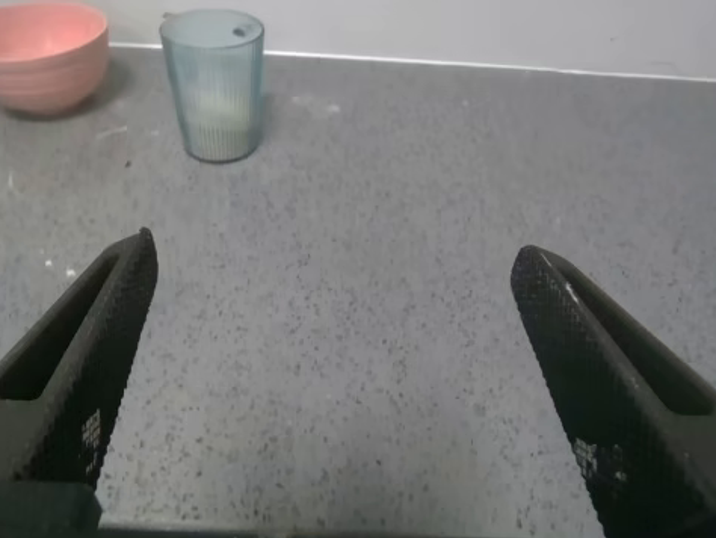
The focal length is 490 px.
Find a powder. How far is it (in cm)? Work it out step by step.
Pixel: (212, 102)
Edges: (183, 120), (254, 135)
Apparent span = sqrt((254 - 183)^2 + (135 - 120)^2) = 73 px
Actual span: about 6.4 cm
Depth = focal length * actual span / apparent span = 490 * 6.4 / 73 = 43.0 cm
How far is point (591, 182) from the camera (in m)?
0.457
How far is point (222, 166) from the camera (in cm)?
44.9
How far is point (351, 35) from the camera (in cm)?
60.9
